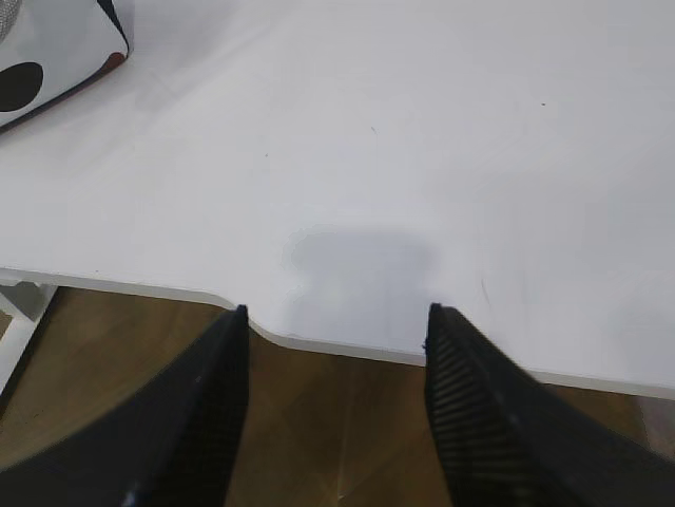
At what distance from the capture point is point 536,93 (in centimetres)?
46.5

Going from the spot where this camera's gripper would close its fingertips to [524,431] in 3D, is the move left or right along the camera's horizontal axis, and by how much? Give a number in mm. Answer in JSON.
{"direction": "right", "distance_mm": 27}

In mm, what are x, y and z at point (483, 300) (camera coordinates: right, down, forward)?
(96, 44, 345)

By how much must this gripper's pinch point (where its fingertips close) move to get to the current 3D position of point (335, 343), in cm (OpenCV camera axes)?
(-0.1, 4.4, 20.9)

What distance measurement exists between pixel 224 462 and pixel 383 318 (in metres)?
0.243

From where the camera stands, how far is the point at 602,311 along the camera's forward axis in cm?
34.0

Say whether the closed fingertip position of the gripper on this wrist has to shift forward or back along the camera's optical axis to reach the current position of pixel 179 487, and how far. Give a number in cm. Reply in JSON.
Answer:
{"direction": "back", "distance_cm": 4.8}

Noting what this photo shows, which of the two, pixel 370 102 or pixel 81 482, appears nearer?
pixel 81 482

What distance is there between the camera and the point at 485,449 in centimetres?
8.1

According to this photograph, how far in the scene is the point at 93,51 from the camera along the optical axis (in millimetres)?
456

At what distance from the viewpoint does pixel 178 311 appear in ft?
4.316

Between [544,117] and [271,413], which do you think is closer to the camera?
[544,117]

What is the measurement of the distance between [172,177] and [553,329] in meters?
0.298

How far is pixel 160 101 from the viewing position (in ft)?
1.510

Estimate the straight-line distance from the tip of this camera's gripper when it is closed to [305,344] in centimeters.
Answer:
22.2

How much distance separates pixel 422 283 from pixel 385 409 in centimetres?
92.3

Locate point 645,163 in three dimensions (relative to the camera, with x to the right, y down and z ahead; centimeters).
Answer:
(24.4, -5.6, 41.6)

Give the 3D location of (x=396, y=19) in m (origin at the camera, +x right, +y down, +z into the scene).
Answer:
(0.057, -0.219, 0.532)

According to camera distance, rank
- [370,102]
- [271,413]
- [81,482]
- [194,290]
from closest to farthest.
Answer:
1. [81,482]
2. [194,290]
3. [370,102]
4. [271,413]

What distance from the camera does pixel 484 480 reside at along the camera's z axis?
82 millimetres

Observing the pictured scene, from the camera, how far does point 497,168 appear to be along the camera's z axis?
0.413 meters

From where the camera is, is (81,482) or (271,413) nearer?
(81,482)

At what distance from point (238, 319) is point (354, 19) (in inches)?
19.08

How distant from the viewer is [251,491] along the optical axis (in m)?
1.100

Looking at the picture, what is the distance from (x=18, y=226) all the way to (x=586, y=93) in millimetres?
478

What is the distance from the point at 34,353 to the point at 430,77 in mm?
1199

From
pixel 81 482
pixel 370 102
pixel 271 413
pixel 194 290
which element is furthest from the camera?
pixel 271 413
